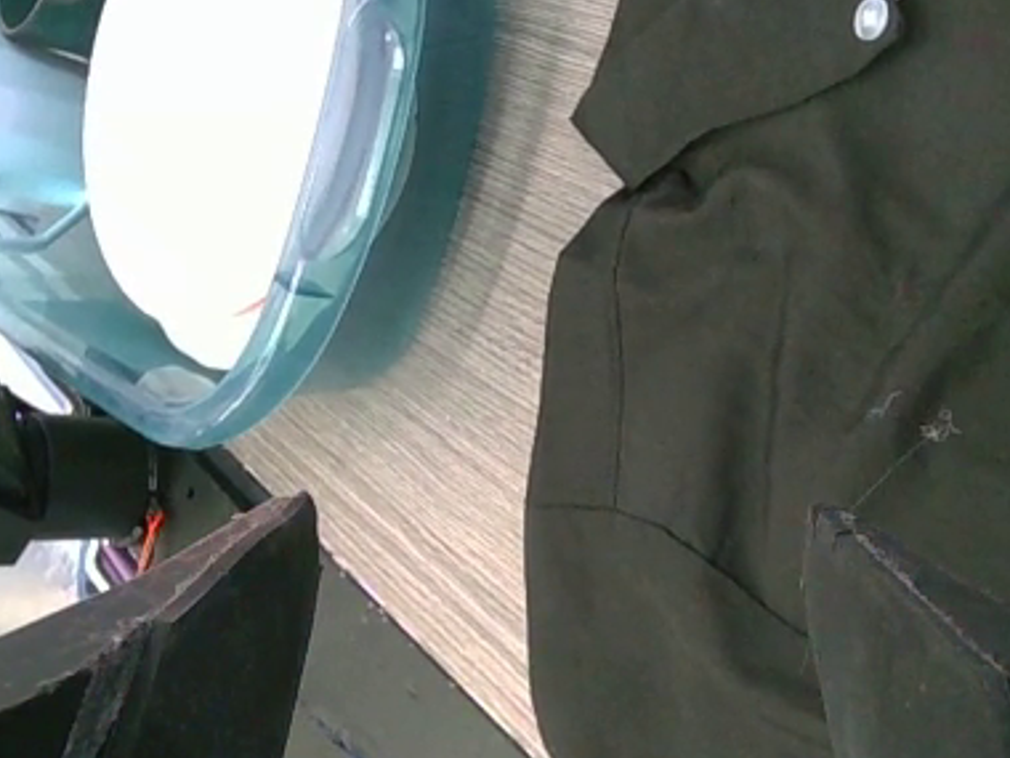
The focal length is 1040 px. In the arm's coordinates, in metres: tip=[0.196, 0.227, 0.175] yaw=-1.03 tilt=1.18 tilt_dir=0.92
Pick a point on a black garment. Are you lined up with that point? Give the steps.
Black garment: at (974, 498)
Where the gripper would land if it went straight down: (966, 542)
Offset right in the image ≈ 0.002 m
Offset up in the image ≈ 0.011 m
Image right, in the arm's axes = (cos(yaw), sin(yaw)) = (cos(-1.03), sin(-1.03)) = (0.515, -0.857)
Image up, in the arm's axes = (-sin(yaw), cos(yaw)) = (0.857, 0.515)
Move = offset right * image right + offset up * image up = 0.002 * (0.515, -0.857) + 0.011 * (0.857, 0.515) = (0.010, 0.004) m
New position = tip + move = (0.196, 0.227) + (0.010, 0.004) = (0.206, 0.231) m
Distance to move = sqrt(0.010^2 + 0.004^2) = 0.011 m
Lined up (within 0.02 m)? 0.011 < 0.02, so yes
